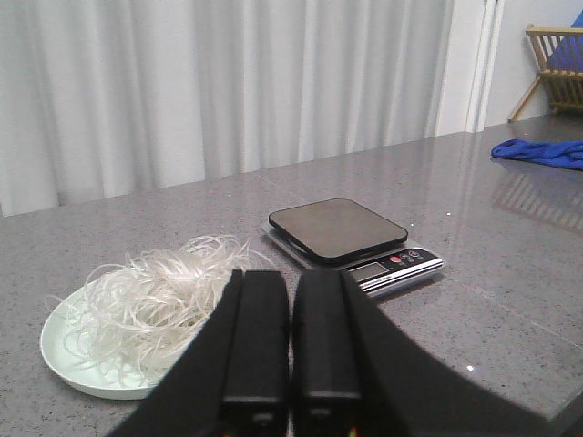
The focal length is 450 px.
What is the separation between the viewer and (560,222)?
0.669 metres

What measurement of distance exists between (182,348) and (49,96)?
0.501 metres

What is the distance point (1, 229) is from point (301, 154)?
55.0 cm

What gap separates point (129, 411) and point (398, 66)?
2.968ft

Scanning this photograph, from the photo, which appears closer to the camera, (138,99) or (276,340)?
(276,340)

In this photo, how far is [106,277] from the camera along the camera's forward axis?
1.320ft

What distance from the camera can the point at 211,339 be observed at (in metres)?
0.083

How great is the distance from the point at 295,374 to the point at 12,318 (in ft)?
1.480

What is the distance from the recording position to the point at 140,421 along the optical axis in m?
0.063

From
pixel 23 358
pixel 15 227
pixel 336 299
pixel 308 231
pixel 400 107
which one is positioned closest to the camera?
pixel 336 299

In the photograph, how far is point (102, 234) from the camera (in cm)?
60.8

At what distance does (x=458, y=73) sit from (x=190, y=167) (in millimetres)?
755

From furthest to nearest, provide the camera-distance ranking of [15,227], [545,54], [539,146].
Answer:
[545,54], [539,146], [15,227]

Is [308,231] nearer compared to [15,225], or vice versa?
[308,231]

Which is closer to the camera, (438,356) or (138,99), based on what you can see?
(438,356)

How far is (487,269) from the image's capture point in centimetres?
53.7

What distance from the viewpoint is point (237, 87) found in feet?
2.717

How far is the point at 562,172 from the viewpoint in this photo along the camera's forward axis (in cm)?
89.7

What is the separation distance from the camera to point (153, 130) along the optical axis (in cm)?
78.0

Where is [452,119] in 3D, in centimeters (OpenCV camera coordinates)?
(43.0, -21.2, 120.8)

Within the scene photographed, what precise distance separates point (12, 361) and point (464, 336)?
15.71 inches

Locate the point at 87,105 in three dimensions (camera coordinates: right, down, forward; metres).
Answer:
(-0.314, -0.143, 0.692)

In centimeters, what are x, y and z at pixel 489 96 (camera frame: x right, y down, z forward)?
(53.7, -27.6, 122.5)
